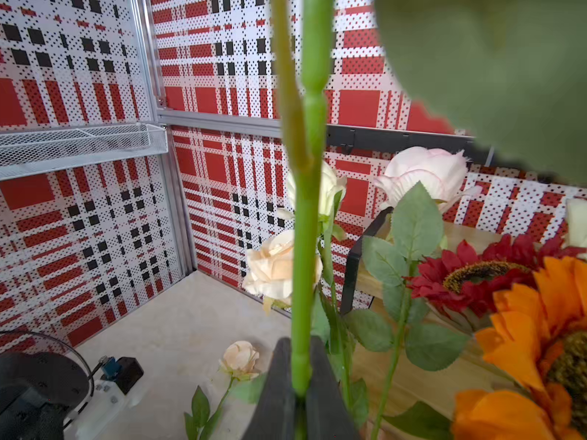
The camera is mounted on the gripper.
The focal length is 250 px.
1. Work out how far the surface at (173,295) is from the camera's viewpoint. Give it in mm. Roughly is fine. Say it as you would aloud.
Seven hundred twenty-six millimetres.
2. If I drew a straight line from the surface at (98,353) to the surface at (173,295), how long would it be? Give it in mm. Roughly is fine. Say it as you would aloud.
Two hundred one millimetres.
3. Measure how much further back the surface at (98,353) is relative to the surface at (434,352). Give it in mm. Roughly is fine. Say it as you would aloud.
Three hundred sixty-five millimetres.
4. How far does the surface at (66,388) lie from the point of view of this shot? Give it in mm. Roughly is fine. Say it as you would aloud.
Two hundred twenty millimetres.
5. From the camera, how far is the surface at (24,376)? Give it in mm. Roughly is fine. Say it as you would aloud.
Two hundred millimetres.
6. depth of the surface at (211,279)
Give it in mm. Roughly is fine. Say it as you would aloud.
Seven hundred eighty-eight millimetres.
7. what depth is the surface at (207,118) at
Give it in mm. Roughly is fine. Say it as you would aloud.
Five hundred sixty millimetres.
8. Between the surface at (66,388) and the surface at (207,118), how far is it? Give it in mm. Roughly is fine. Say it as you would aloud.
Four hundred ninety-one millimetres.
